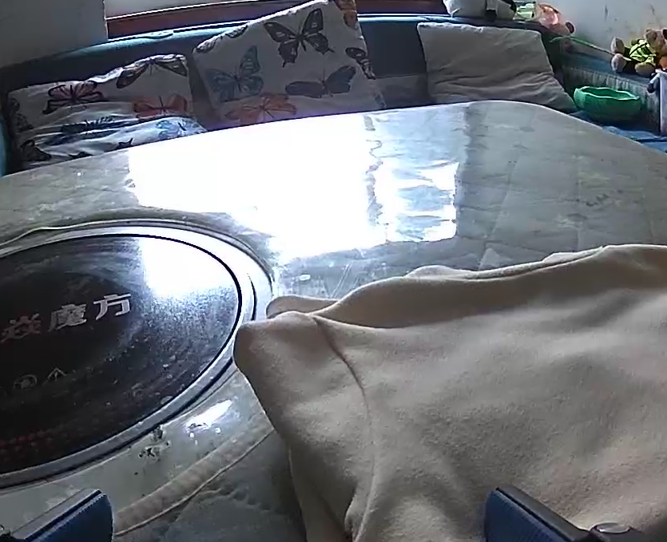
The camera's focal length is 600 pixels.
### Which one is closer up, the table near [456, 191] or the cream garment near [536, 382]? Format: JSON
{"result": "cream garment"}

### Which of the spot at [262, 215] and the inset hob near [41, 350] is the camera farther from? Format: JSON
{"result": "spot at [262, 215]"}

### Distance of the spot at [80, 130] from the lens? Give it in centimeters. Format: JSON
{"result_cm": 163.0}

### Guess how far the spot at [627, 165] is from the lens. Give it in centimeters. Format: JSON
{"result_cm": 51.2}

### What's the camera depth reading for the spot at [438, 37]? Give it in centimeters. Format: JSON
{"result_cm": 221.2}

